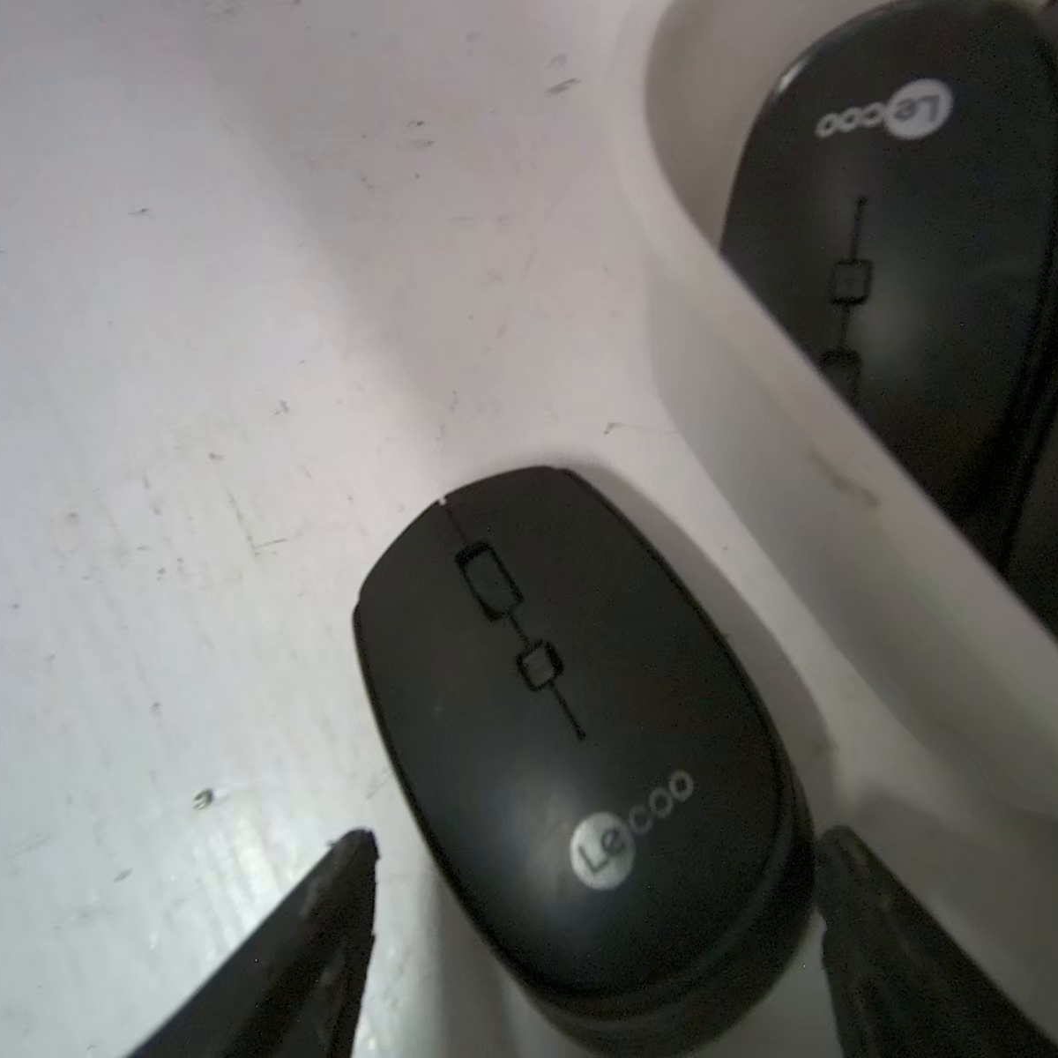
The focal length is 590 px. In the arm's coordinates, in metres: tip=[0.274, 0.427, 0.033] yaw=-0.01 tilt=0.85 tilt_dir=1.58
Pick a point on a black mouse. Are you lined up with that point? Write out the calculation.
Black mouse: pixel (579, 736)
Going straight down, the gripper lands at: (599, 861)
Offset right in the picture ≈ -0.003 m
Offset up in the picture ≈ 0.017 m
Picture right, in the arm's axes = (cos(yaw), sin(yaw)) = (cos(-0.01), sin(-0.01)) = (1.000, -0.010)
Picture up, in the arm's axes = (-sin(yaw), cos(yaw)) = (0.010, 1.000)
Move = offset right × picture right + offset up × picture up = -0.003 × (1.000, -0.010) + 0.017 × (0.010, 1.000) = (-0.003, 0.017) m
Target = tip + move = (0.274, 0.427) + (-0.003, 0.017) = (0.271, 0.444) m
Length of the move = √((-0.003)² + 0.017²) = 0.017 m
Lined up (within 0.02 m)? 0.017 < 0.02, so yes
